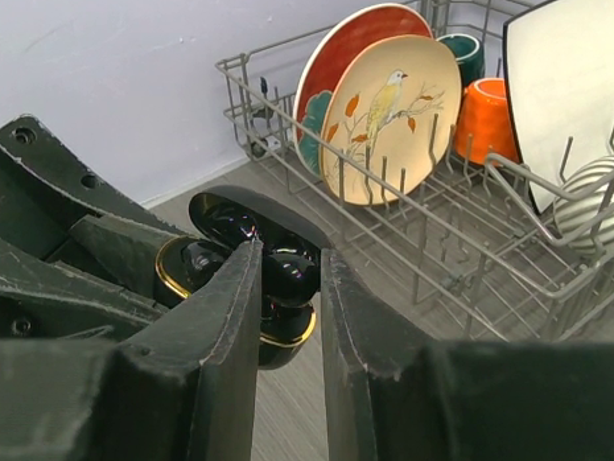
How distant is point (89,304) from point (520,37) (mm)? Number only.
497
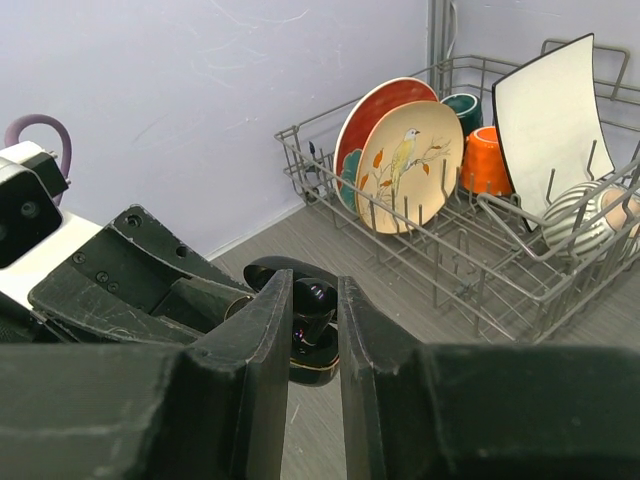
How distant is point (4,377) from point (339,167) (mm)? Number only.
526
